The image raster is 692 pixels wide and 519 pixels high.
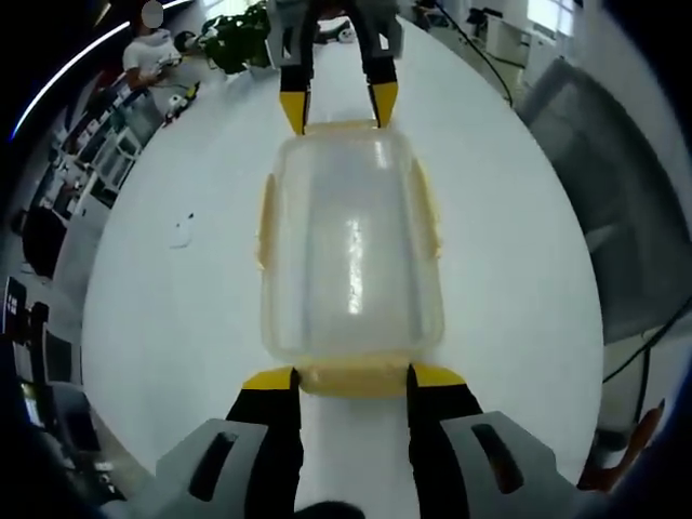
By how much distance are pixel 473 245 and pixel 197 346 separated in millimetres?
342

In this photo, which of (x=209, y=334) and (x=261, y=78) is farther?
(x=261, y=78)

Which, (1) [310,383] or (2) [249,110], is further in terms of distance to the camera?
(2) [249,110]

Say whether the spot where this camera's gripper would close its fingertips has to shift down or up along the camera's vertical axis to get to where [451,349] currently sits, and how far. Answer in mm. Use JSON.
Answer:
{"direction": "down", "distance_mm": 31}

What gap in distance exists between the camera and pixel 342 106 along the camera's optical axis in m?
0.34

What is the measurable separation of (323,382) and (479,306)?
16.3 cm

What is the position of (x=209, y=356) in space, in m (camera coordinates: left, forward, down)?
(0.169, 0.217, 0.114)

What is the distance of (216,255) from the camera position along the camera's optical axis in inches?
10.46

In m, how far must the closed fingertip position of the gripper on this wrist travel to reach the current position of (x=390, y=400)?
0.10

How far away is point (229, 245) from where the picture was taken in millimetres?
267

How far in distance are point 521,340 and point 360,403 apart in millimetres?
170

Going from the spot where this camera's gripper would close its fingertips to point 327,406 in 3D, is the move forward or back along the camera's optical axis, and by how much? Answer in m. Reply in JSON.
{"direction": "forward", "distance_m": 0.059}

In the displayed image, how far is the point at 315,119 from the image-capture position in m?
0.34

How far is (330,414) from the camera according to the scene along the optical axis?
0.18 metres

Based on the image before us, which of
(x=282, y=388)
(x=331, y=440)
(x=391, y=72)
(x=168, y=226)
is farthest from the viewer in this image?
(x=168, y=226)

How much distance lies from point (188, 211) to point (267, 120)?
0.23 meters

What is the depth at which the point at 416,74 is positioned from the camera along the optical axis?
1.216ft

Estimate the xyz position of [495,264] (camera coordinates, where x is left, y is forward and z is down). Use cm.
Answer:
(-15.0, 20.5, 0.4)

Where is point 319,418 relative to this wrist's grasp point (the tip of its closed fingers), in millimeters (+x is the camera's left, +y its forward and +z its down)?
(28, 54, 100)

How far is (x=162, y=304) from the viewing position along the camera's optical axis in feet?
0.84

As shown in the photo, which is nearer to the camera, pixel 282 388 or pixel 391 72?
pixel 282 388

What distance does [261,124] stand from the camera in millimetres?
368

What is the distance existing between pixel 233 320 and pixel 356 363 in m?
0.18

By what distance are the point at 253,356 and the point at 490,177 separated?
0.35 metres

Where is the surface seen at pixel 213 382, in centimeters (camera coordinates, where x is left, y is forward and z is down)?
(16.1, 20.5, 14.2)

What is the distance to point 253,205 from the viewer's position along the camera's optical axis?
11.19 inches

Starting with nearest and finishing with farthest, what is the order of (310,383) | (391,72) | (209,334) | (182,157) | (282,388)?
1. (282,388)
2. (310,383)
3. (391,72)
4. (209,334)
5. (182,157)
